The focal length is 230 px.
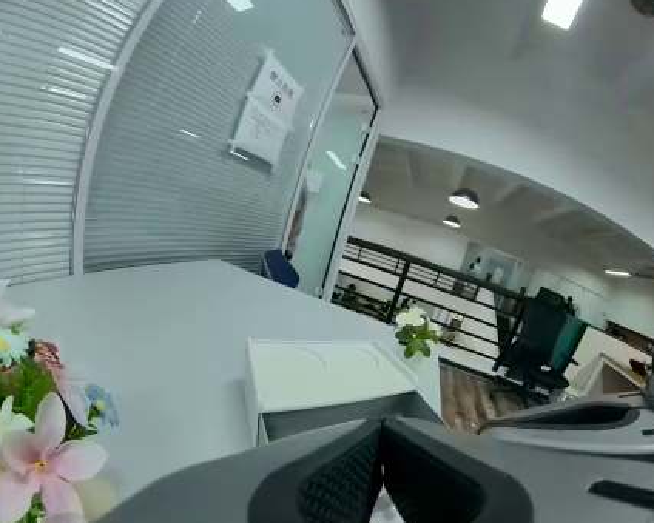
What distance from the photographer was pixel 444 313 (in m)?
2.516

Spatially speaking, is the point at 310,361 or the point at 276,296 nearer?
the point at 310,361

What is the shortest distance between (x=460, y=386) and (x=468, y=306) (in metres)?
1.037

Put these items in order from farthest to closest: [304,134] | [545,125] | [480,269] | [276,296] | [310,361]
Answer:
[480,269] > [545,125] > [304,134] > [276,296] > [310,361]

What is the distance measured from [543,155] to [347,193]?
210.3cm

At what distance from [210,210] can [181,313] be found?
2.040 feet

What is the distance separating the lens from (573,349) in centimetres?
145.2

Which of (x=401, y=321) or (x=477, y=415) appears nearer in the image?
(x=401, y=321)

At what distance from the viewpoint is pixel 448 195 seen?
140.48 inches

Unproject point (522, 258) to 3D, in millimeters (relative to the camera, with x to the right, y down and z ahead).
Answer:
(3149, -195, 3033)

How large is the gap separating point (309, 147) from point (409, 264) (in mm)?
1506

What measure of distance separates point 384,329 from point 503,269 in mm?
3587

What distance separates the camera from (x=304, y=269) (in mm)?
2296

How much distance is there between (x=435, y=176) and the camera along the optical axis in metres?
3.593

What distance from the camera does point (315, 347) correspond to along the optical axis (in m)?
0.364

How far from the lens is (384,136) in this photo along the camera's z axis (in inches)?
94.35

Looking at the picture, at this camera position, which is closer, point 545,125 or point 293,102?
point 293,102

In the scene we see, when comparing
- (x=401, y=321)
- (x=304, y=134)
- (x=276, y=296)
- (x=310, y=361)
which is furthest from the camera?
(x=304, y=134)

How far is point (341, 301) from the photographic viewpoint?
2.913 m

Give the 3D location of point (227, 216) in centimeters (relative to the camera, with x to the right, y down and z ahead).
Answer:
(-46.6, -21.6, 111.2)

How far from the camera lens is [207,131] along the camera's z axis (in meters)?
0.874

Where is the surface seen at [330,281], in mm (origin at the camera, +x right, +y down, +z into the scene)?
(38, 216, 2558)

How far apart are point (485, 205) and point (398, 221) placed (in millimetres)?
1484
